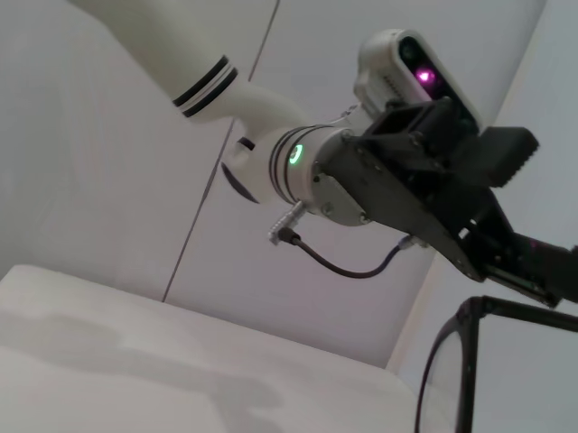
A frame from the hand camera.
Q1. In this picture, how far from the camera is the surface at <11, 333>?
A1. ~0.52 meters

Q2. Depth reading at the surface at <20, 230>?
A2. ~0.68 meters

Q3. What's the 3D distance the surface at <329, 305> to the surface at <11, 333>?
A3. ~0.43 meters

